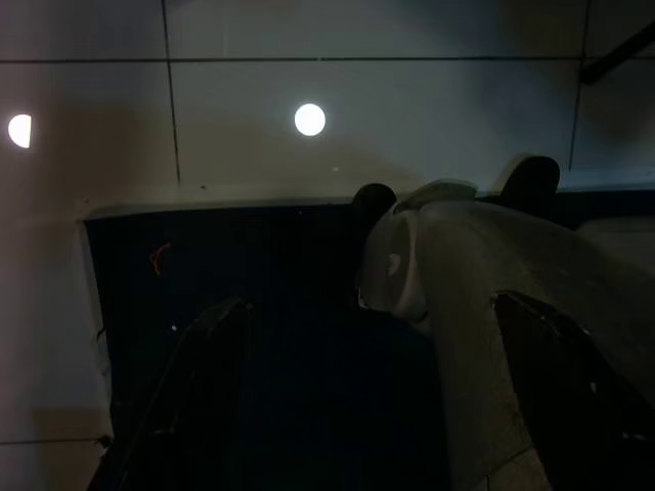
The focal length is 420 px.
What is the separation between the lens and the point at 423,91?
23.62 inches

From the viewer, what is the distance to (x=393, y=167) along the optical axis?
0.613 m

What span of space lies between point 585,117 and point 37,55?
0.778 m

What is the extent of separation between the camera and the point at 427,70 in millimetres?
596

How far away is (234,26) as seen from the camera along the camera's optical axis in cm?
56.1

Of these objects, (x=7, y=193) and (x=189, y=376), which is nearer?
(x=189, y=376)

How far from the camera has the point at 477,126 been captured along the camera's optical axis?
0.611 meters

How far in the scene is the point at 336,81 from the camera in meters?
0.589

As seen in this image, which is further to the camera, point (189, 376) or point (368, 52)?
point (368, 52)

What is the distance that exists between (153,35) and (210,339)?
614 millimetres

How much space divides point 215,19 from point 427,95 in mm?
310

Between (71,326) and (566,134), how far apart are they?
799 millimetres

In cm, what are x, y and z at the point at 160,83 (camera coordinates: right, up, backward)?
(-23.9, 22.5, -58.0)

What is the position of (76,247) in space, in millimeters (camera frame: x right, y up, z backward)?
(-368, -4, -598)

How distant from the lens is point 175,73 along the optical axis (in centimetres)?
57.2

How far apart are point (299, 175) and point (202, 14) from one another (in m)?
0.248

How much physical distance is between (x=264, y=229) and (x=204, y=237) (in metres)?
0.090

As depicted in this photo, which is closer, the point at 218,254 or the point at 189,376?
the point at 189,376

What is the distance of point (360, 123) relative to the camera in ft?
1.970

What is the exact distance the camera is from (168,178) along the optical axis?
0.600m

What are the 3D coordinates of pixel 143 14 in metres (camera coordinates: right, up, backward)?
(-0.254, 0.311, -0.562)
